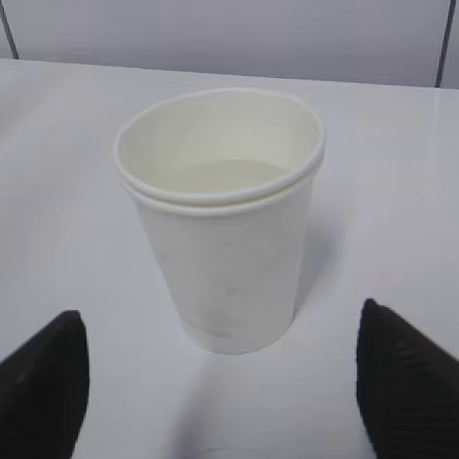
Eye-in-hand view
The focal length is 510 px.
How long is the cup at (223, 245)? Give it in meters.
0.102
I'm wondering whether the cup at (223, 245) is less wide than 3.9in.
yep
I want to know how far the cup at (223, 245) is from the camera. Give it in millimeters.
164
